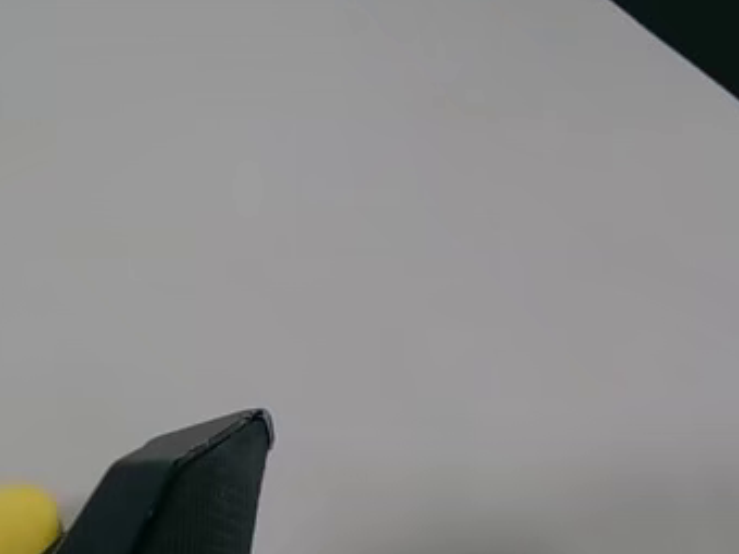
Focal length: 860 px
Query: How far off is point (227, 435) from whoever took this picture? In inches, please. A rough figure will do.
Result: Maybe 4 in.
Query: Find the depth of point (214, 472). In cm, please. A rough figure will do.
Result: Looks like 8 cm.
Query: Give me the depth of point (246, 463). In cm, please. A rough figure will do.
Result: It's roughly 10 cm from the lens.
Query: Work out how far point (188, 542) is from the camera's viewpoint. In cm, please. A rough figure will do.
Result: It's 8 cm away.
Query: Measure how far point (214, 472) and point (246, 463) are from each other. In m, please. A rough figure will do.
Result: Roughly 0.01 m.
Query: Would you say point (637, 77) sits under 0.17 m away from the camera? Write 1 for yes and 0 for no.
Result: 0
